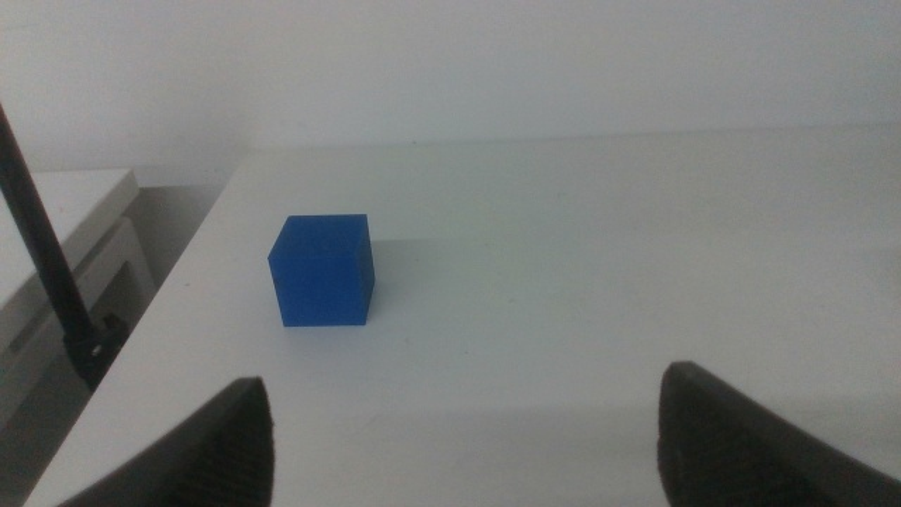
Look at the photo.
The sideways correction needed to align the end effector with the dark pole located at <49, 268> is 25.7 centimeters to the left.
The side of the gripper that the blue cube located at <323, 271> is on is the left.
